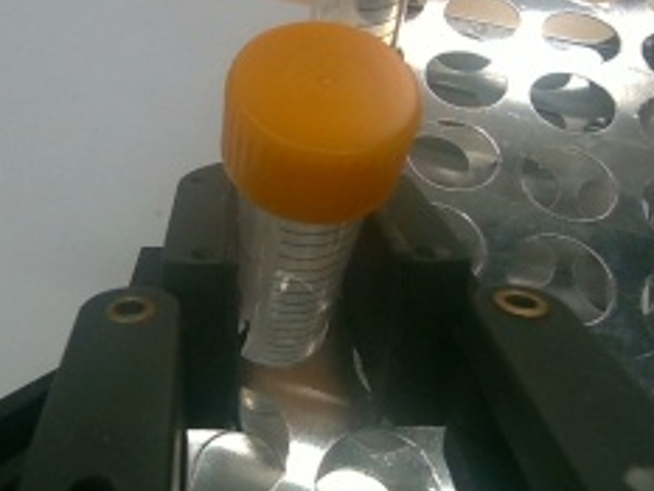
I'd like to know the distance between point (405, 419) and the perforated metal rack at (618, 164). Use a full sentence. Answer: Point (405, 419) and the perforated metal rack at (618, 164) are 3.1in apart.
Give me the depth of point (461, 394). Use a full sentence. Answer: Point (461, 394) is at a depth of 3.1in.
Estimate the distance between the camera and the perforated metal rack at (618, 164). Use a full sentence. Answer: The perforated metal rack at (618, 164) appears at a camera distance of 5.3in.
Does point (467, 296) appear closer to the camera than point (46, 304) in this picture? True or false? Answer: true
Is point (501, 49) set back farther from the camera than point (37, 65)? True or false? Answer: false
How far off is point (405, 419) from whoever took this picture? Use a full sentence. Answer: The camera sees point (405, 419) at a depth of 3.4in.
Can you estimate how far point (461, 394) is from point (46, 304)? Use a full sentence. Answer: Going straight from point (46, 304) to point (461, 394) covers 5.7in.
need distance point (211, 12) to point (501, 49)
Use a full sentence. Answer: As the crow flies, point (211, 12) to point (501, 49) is 6.0in.
